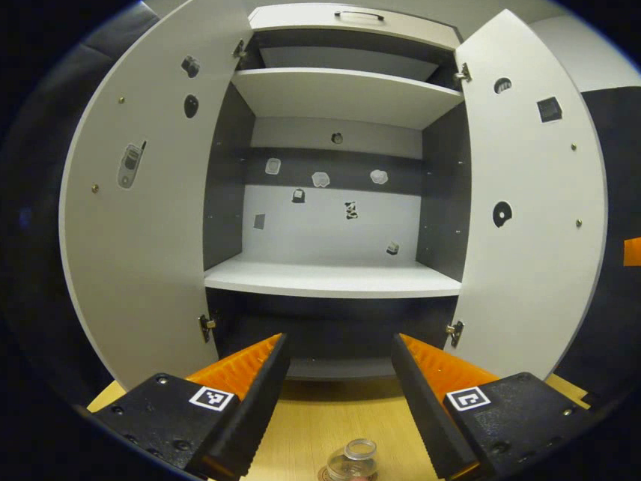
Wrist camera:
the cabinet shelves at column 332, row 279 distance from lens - 43.8 centimetres.
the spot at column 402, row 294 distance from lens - 37.0 centimetres.
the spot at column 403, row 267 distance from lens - 55.7 centimetres.
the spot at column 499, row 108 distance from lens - 24.2 centimetres.
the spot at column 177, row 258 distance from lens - 28.5 centimetres.
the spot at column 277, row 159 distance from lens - 61.7 centimetres.
